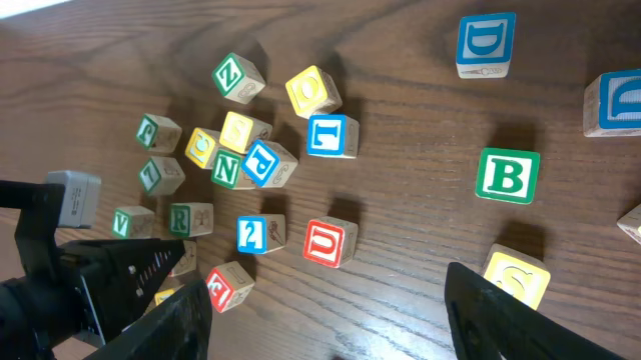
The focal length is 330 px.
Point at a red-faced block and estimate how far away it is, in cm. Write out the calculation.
Position in the image: (230, 281)
Edges: (219, 265), (238, 304)
Size in the image = √((238 - 219)² + (304 - 265)²) = 43 px
Physical size ≈ 4.0 cm
Depth = focal length · physical size / size in the image = 330 · 4.0 / 43 = 30.7 cm
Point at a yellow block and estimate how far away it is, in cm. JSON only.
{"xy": [513, 274], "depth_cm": 18.5}
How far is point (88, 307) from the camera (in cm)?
22.7
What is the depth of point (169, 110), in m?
0.36
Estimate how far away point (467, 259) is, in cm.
22.4
